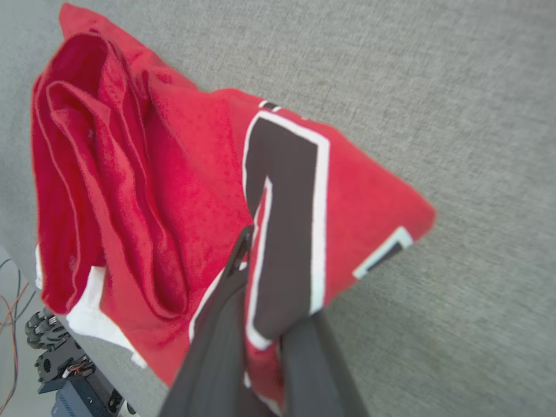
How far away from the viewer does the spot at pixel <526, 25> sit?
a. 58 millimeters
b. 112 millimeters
b.
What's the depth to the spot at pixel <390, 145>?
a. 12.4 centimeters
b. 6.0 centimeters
a.
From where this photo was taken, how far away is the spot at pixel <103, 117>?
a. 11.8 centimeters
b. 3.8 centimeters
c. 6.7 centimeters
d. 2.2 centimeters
a.
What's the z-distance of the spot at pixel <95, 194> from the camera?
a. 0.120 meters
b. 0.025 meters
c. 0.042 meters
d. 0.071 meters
a.
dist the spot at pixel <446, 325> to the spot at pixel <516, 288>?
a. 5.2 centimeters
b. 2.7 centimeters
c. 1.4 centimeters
b.
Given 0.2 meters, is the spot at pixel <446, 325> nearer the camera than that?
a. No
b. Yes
b.
